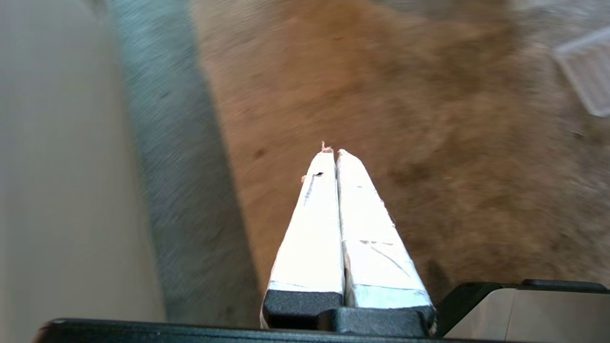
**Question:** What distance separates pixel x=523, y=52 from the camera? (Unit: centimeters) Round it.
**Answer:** About 72 cm from the camera.

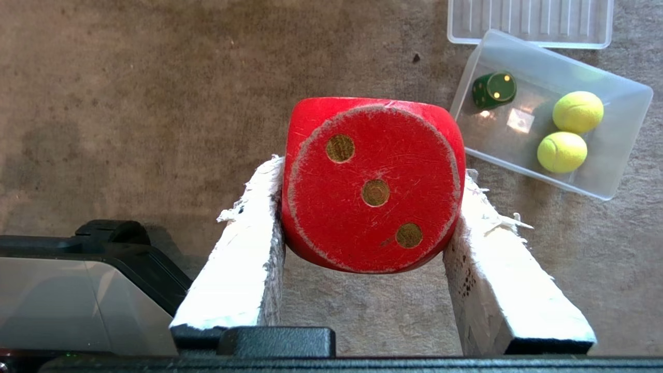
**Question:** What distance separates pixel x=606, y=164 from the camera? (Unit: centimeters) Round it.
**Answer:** About 50 cm from the camera.

